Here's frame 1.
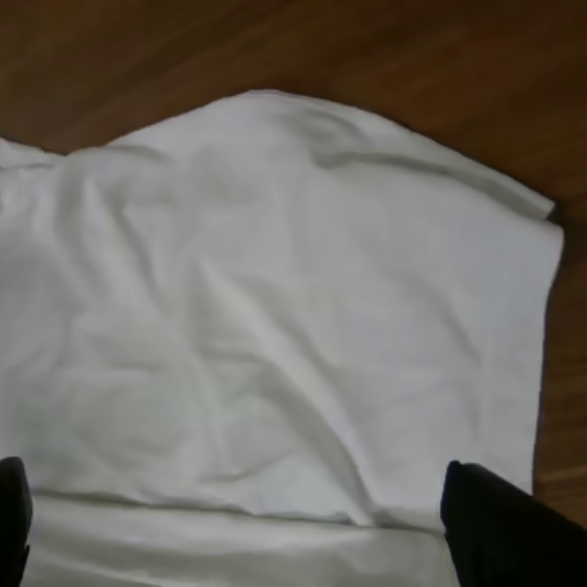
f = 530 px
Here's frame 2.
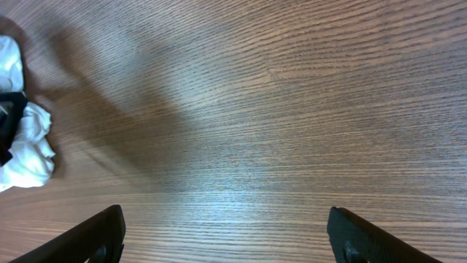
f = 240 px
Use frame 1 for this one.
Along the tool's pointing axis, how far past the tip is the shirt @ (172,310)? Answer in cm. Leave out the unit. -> 21.4
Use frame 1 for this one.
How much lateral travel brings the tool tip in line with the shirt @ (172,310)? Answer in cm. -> left: 4.7
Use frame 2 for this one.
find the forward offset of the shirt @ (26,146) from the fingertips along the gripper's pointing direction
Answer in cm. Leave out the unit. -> 16.9
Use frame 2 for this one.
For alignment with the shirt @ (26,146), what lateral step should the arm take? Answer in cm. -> left: 24.2
